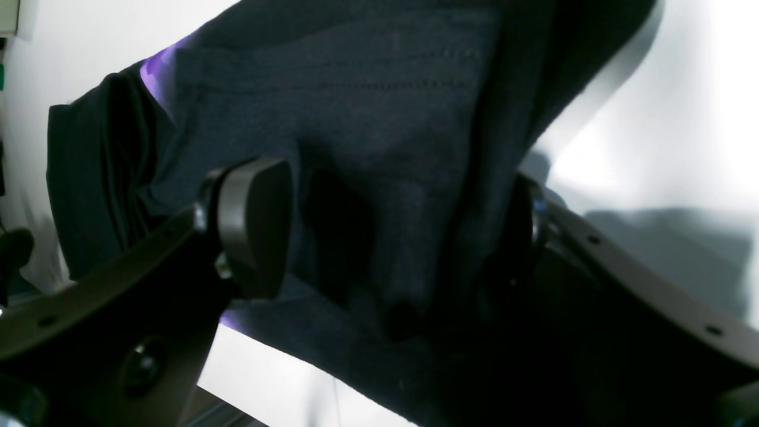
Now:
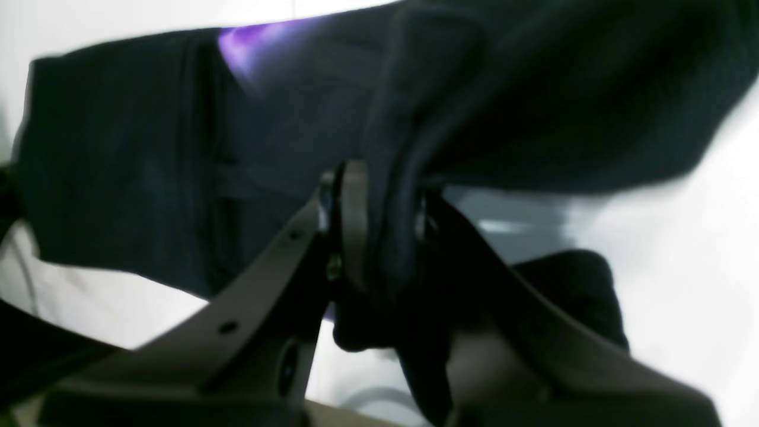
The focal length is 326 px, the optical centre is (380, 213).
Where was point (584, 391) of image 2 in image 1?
on the gripper
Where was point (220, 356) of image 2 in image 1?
on the gripper
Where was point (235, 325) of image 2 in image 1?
on the gripper
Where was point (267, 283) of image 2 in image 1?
on the gripper
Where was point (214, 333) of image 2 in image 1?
on the gripper
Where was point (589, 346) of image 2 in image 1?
on the gripper
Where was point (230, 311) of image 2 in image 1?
on the gripper
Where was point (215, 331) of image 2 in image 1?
on the gripper
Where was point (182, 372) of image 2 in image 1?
on the gripper
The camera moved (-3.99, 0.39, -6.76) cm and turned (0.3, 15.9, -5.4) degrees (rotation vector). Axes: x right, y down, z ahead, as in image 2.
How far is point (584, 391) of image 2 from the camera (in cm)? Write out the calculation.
Same point in image 1: it moves with the camera, so can't triangulate
Estimated depth ≈ 4.6 cm
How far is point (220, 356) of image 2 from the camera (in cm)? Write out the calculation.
Same point in image 1: it moves with the camera, so can't triangulate
Estimated depth ≈ 5.1 cm
